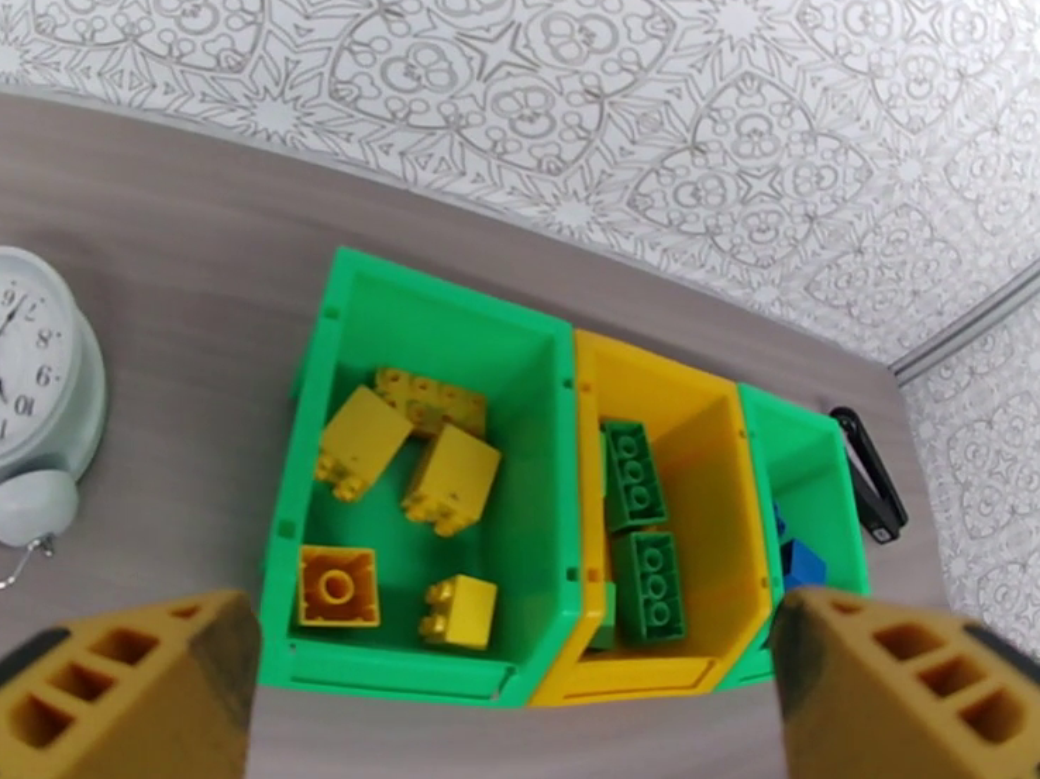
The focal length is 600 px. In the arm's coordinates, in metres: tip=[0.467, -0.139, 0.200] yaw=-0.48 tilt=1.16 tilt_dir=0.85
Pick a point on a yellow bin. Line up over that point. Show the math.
Yellow bin: at (723, 505)
Spot straight below the gripper: (326, 665)
Gap right in the picture: about 0.205 m
Gap up in the picture: about 0.094 m
Picture right, in the arm's axes = (cos(yaw), sin(yaw)) = (cos(-0.48), sin(-0.48)) = (0.887, -0.462)
Picture up, in the arm's axes = (-sin(yaw), cos(yaw)) = (0.462, 0.887)
Move = gap right * picture right + gap up * picture up = 0.205 * (0.887, -0.462) + 0.094 * (0.462, 0.887) = (0.225, -0.011) m
New position = tip + move = (0.467, -0.139) + (0.225, -0.011) = (0.692, -0.150) m
Length of the move = sqrt(0.225^2 + (-0.011)^2) = 0.225 m
Lined up before moving (within 0.02 m)? 0.225 >= 0.02, so no
